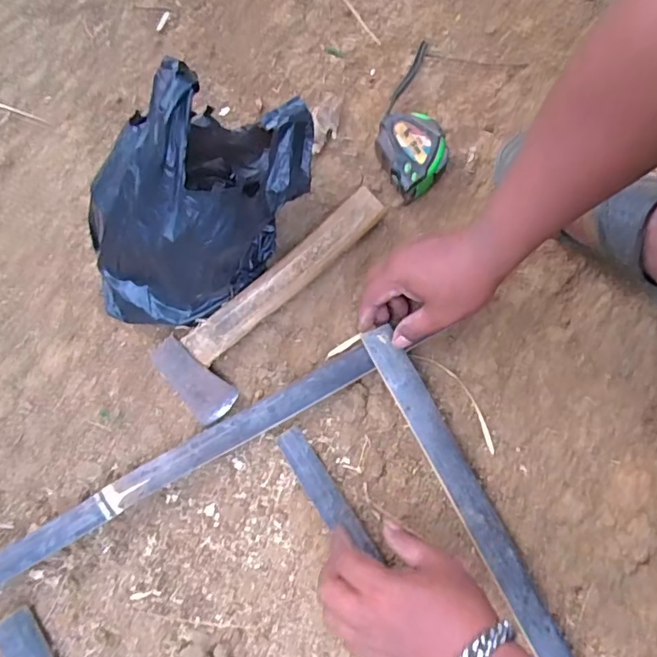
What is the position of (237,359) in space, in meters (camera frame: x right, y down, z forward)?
(-0.091, 0.031, 0.527)

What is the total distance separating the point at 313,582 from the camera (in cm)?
48.2

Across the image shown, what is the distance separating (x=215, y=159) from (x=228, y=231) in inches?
6.65

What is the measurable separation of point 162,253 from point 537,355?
36.5 centimetres

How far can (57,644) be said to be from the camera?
1.530ft

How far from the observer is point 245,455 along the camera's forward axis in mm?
504

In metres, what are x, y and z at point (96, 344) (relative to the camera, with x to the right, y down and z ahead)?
(-0.233, 0.016, 0.531)

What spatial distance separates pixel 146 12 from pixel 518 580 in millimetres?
710

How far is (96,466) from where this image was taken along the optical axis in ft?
1.645

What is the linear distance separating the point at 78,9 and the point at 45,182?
21.7 centimetres

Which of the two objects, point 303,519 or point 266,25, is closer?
point 303,519

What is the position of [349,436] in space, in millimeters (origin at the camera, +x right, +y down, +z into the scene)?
(20, 103, 506)

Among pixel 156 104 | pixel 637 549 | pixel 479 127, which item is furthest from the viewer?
pixel 479 127

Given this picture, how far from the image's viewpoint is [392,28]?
0.605m

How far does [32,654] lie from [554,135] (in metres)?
0.580

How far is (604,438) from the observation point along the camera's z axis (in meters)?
0.501

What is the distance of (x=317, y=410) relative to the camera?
0.510 meters

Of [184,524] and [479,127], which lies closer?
[184,524]

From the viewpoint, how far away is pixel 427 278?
441 millimetres

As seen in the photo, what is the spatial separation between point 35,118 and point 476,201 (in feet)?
1.611

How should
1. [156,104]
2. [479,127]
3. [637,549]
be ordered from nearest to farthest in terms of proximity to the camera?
[156,104] < [637,549] < [479,127]

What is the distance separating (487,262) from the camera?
0.423 metres
